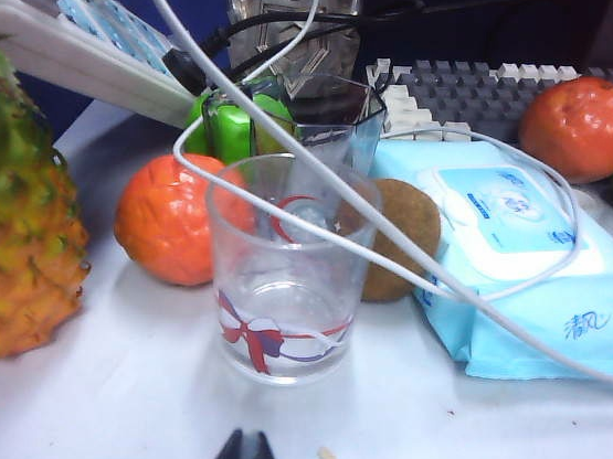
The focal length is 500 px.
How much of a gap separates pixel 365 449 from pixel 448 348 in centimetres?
7.2

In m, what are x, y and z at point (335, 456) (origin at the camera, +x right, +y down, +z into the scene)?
(0.013, 0.100, 0.220)

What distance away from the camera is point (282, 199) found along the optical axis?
0.264 metres

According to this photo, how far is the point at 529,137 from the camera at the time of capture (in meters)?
0.389

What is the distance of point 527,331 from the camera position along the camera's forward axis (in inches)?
9.69

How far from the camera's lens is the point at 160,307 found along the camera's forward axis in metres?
0.287

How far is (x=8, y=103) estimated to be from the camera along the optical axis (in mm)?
207

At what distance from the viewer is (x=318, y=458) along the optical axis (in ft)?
0.721

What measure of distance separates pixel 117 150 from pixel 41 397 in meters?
0.248

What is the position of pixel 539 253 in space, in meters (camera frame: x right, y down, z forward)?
(0.125, 0.013, 0.272)

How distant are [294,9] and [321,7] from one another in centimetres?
2.3

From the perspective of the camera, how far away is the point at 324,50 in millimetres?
444

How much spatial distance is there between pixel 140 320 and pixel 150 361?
30 millimetres

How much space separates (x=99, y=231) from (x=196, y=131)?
3.92 inches

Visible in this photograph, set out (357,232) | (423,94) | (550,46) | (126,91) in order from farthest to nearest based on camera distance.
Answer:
(550,46) > (423,94) > (126,91) > (357,232)

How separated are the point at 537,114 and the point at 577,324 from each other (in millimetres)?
192

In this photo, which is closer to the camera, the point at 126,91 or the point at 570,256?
the point at 570,256

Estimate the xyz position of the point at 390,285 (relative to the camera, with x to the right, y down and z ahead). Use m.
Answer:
(0.047, 0.031, 0.280)

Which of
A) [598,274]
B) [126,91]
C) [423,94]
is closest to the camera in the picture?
[598,274]

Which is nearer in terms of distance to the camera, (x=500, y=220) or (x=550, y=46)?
(x=500, y=220)

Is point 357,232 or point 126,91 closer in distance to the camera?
point 357,232

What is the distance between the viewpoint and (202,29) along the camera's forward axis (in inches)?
21.02

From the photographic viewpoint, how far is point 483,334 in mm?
244
